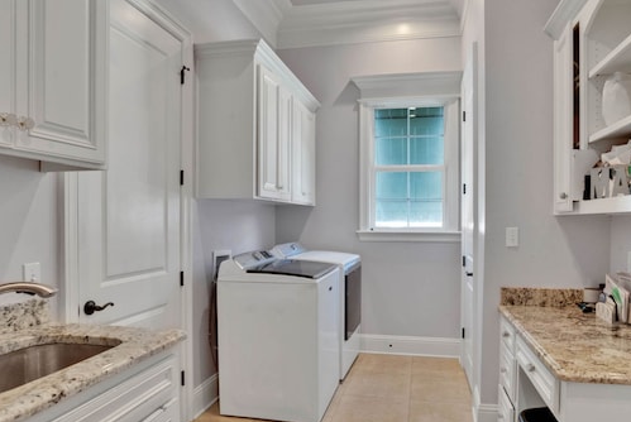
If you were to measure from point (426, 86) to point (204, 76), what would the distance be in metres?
2.02

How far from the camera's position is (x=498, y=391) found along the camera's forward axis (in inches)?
91.3

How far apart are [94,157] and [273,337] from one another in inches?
61.0

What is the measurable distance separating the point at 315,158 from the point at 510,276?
7.40 ft

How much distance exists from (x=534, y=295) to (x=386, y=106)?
7.56 feet

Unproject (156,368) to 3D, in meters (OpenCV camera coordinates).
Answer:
(-0.52, 0.52, 1.38)

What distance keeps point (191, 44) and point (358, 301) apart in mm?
2444

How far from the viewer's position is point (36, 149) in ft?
4.27

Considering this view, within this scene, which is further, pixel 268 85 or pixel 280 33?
pixel 280 33

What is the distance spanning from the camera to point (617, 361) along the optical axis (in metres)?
1.35

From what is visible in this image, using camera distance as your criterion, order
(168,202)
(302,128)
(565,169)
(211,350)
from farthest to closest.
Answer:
(302,128) > (211,350) > (168,202) > (565,169)

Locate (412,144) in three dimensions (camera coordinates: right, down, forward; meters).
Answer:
(0.94, -0.63, 3.95)

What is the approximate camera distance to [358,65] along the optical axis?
3.99 m

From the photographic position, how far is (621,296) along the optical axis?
1861 millimetres

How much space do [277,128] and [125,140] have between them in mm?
1137

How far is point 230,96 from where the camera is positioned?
8.89ft

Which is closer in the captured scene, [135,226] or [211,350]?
[135,226]

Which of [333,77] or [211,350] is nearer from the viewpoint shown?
[211,350]

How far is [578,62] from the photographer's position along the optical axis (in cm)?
199

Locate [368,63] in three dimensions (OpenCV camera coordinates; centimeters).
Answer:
(51, -139, 397)

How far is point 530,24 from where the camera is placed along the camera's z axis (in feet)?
7.69

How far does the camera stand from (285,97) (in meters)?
3.19

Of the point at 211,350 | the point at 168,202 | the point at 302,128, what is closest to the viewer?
the point at 168,202
